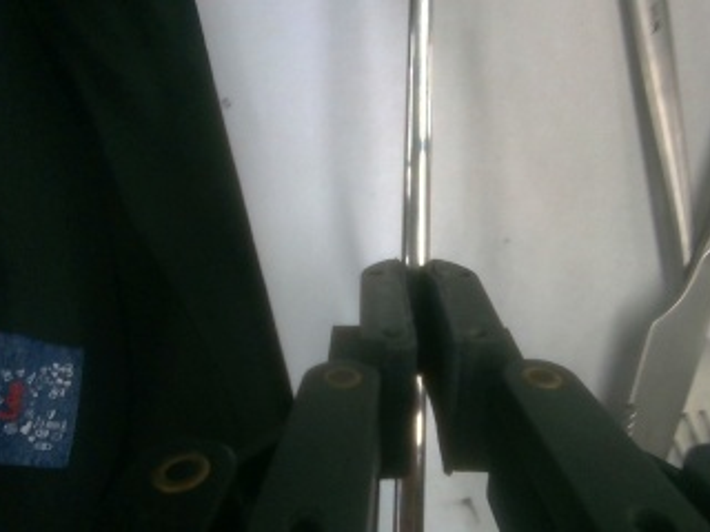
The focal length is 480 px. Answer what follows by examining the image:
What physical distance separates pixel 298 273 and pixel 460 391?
93 mm

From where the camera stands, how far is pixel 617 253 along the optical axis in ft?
0.494

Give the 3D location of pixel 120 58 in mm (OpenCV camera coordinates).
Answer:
(-101, -90, 211)

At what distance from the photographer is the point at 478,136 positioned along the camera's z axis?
150mm

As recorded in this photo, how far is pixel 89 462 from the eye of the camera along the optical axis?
205 millimetres

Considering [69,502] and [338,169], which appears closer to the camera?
[338,169]

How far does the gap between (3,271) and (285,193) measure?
0.123 meters

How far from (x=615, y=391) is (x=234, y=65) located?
0.159m

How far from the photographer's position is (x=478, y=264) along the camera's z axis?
0.498 ft

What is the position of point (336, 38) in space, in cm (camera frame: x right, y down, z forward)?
(-0.6, -7.1, 15.0)

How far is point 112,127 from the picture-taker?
210mm

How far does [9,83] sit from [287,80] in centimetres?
12.5

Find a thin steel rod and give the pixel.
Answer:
[413, 134]

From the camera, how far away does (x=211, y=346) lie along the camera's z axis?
21.7cm

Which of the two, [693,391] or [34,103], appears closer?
[693,391]

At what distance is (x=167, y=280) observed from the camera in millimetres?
217

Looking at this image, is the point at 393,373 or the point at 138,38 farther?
the point at 138,38

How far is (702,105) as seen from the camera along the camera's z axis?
14.9 cm
